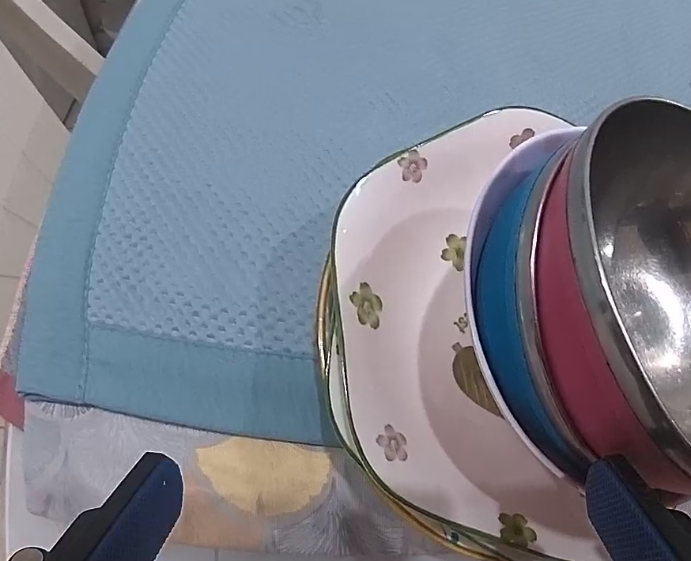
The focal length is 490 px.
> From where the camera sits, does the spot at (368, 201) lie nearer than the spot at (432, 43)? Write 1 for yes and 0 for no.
1
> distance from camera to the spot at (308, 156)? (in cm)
~24.1cm.
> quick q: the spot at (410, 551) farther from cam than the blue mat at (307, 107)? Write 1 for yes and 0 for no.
0
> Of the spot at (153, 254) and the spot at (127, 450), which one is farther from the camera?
The spot at (153, 254).
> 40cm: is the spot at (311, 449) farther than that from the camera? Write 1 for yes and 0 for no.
0
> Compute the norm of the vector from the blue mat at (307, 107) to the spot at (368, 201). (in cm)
~10.6cm.
